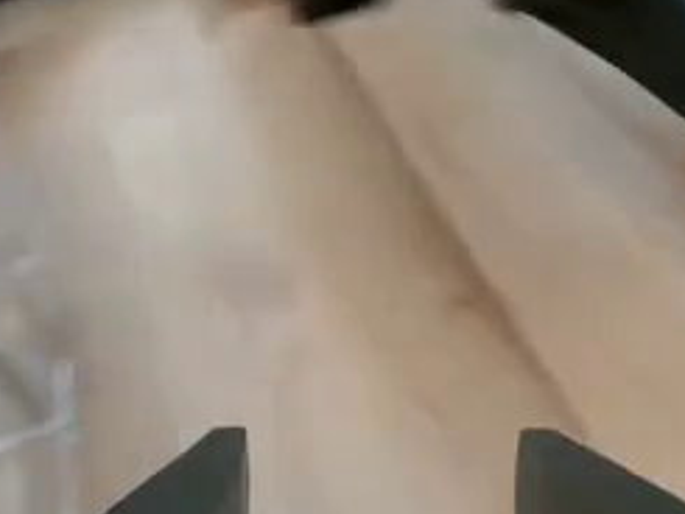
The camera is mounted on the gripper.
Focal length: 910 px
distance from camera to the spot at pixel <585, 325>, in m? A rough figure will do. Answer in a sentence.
In camera coordinates, the spot at pixel <585, 325> has a depth of 0.25 m.

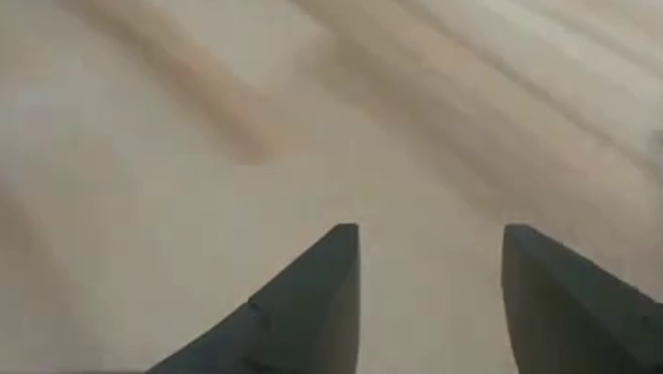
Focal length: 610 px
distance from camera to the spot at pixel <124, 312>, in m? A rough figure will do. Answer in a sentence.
In camera coordinates, the spot at pixel <124, 312> has a depth of 0.21 m.

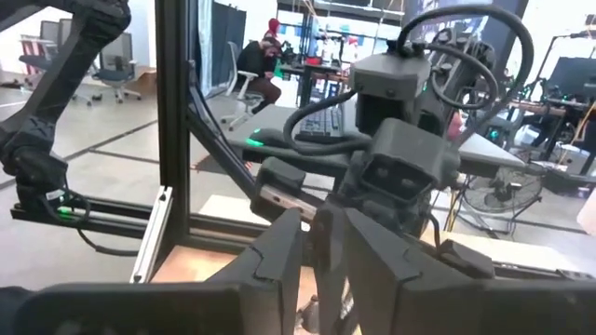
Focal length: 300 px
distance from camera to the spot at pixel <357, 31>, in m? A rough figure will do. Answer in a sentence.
In camera coordinates, the spot at pixel <357, 31> has a depth of 4.12 m.

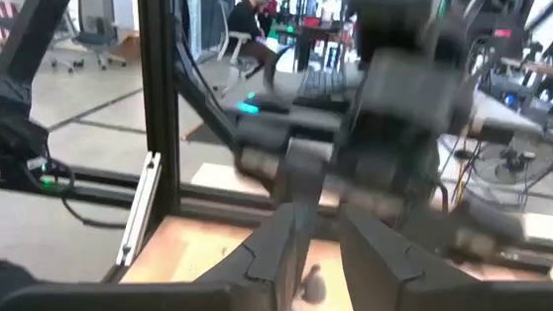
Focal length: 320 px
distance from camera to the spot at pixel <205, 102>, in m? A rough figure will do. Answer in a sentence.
In camera coordinates, the spot at pixel <205, 102> has a depth of 0.43 m.

